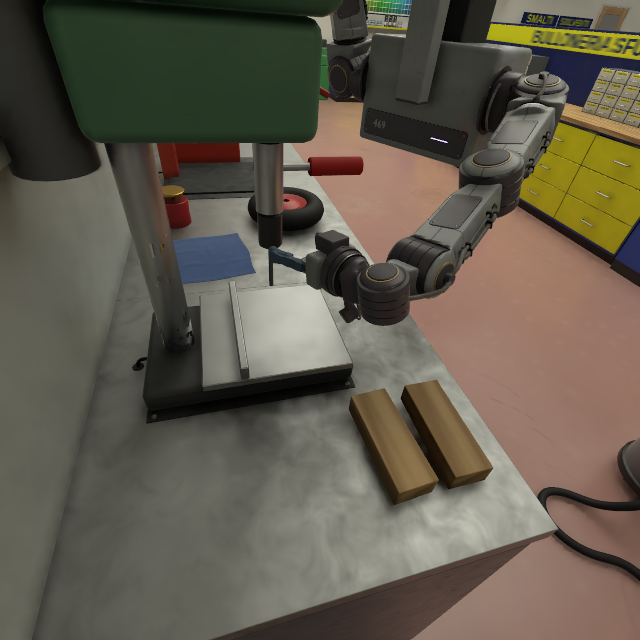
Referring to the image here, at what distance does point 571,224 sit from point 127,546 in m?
3.930

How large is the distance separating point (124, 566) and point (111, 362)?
38.0 cm

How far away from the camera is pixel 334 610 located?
49.0 centimetres

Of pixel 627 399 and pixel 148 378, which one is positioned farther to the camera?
pixel 627 399

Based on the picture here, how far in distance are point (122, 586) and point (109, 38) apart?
0.613 meters

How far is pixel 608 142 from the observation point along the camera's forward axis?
9.435 feet

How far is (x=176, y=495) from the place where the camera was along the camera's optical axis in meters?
0.532

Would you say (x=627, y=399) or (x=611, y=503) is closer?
(x=611, y=503)

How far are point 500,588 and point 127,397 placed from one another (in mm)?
1368

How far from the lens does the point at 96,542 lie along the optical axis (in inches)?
18.90

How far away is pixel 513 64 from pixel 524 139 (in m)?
0.254

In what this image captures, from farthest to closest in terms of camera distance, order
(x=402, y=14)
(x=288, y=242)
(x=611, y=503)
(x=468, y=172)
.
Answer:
(x=402, y=14)
(x=611, y=503)
(x=288, y=242)
(x=468, y=172)

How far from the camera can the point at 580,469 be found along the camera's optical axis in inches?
62.72

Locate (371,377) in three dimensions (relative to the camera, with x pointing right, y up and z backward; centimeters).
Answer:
(10.4, -11.6, -73.1)

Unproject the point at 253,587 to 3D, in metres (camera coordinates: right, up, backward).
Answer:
(-0.084, -0.336, -0.454)

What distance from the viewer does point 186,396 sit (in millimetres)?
625

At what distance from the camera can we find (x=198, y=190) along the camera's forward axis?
1362 millimetres

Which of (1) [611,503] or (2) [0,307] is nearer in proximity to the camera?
(2) [0,307]

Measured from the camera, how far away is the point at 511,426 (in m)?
1.741

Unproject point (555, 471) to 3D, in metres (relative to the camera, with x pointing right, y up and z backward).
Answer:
(1.028, -0.661, -1.578)

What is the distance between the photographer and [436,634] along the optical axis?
1.131 meters

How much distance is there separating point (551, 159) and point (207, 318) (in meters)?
3.861

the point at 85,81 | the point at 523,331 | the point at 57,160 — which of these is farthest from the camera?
the point at 523,331
